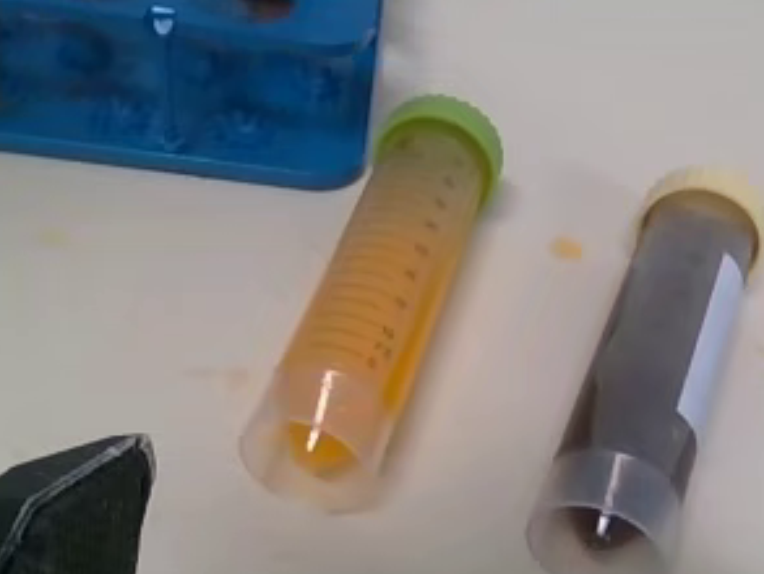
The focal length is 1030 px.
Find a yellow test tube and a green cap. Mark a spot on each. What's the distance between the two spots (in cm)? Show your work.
Yellow test tube: pixel (324, 421), depth ≈ 20.2 cm
Green cap: pixel (434, 108), depth ≈ 25.5 cm
Offset across the image ≈ 7.9 cm
Depth offset = 25.5 − 20.2 = 5.3 cm
Distance = √(offset across the image² + depth offset²) = √(7.9² + 5.3²) = 9.5 cm
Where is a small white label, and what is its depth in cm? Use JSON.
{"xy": [694, 400], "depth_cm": 21.4}
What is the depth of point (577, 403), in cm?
21.7
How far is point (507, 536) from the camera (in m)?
0.207
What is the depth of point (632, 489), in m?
0.192
